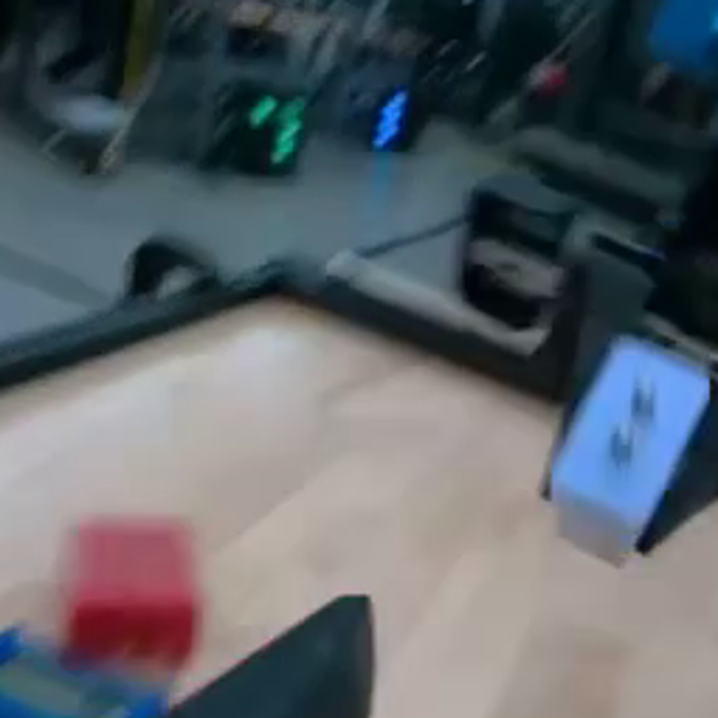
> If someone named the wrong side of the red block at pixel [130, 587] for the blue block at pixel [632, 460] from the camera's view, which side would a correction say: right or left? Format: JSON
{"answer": "right"}
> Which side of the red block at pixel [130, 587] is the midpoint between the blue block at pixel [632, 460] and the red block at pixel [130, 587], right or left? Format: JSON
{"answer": "right"}
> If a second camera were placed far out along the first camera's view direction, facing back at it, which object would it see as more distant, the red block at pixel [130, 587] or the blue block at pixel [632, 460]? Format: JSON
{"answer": "the blue block"}
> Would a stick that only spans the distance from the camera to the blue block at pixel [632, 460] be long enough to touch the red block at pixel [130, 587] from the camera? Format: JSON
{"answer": "no"}
